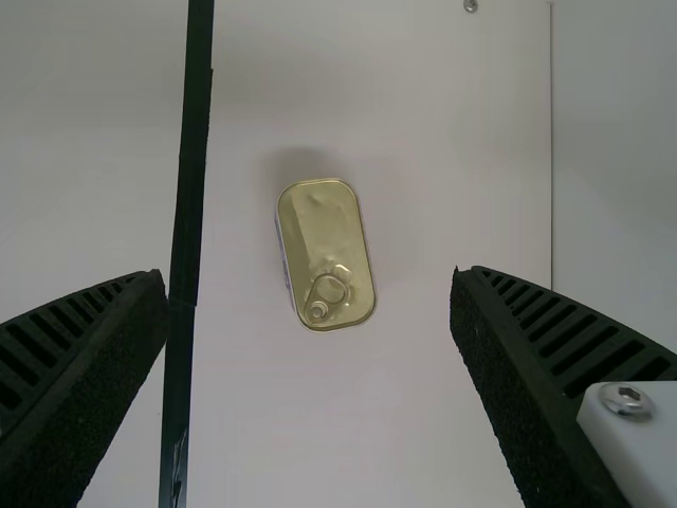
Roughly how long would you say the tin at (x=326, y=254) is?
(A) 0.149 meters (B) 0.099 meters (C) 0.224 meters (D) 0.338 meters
(B) 0.099 meters

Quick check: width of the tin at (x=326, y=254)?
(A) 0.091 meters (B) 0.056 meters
(B) 0.056 meters

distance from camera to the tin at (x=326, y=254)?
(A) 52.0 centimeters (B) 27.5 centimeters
(B) 27.5 centimeters

